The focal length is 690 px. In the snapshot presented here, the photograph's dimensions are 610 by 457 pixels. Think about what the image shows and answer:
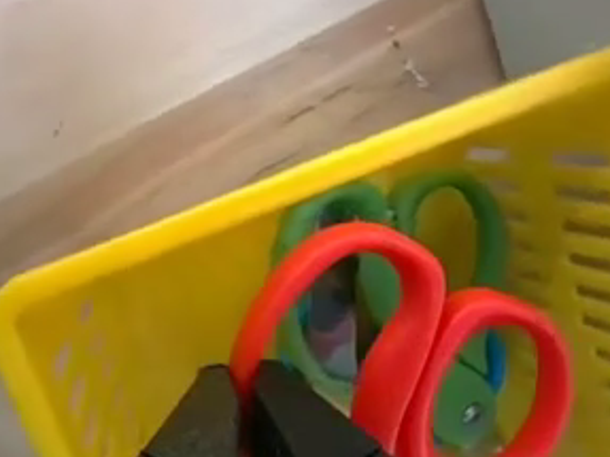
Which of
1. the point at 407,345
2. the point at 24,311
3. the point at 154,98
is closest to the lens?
the point at 24,311

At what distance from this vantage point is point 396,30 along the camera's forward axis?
0.162 metres

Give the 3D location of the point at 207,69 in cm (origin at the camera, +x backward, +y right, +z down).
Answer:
(-15.2, -2.2, -3.5)

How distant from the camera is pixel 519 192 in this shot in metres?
0.157

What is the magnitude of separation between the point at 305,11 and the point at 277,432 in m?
0.103

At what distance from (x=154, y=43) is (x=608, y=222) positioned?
9.6 centimetres

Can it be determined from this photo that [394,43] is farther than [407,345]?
Yes

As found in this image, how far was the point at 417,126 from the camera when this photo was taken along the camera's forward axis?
10.8cm

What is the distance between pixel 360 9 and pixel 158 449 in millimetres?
116

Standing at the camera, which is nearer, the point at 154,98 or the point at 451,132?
the point at 451,132

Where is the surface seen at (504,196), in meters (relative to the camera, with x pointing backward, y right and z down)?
(-0.161, 0.042, -0.007)

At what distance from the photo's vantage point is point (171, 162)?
0.505 ft

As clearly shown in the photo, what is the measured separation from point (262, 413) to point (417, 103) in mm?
100

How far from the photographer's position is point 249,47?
15.3cm

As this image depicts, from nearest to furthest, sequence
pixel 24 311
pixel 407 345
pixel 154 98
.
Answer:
pixel 24 311
pixel 407 345
pixel 154 98

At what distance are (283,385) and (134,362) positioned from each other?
2.85 inches

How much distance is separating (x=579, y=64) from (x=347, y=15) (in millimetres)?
58

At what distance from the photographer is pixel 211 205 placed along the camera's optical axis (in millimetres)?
100

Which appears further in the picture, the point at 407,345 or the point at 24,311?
the point at 407,345

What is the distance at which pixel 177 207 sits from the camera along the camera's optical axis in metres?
0.156

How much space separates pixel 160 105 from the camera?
0.494 ft

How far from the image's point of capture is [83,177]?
14.9 centimetres

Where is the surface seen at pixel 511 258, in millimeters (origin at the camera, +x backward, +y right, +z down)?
(-167, 45, 7)
